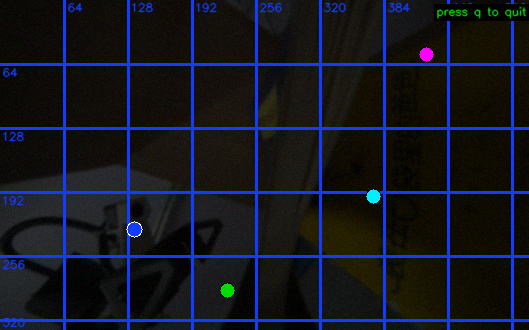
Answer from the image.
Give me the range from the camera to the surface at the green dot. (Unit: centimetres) 70.3
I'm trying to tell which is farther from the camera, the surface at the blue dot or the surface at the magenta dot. surface at the blue dot
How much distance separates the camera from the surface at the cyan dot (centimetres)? 12.2
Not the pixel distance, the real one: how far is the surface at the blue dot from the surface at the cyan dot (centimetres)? 28.9
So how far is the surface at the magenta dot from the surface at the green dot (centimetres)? 83.1
